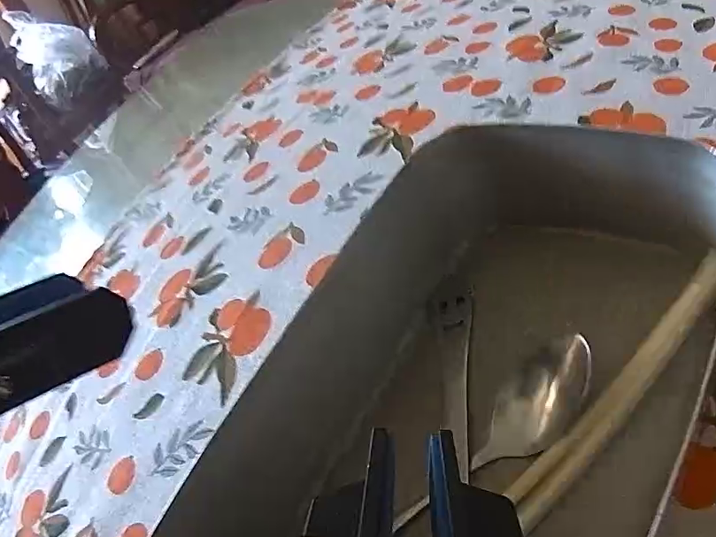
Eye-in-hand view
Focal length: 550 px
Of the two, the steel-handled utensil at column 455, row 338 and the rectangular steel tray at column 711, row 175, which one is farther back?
the steel-handled utensil
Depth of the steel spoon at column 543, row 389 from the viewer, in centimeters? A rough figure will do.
17 centimeters
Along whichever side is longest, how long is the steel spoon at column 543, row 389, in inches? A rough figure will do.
2 inches
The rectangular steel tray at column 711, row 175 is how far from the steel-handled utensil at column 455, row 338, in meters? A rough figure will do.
0.11 meters
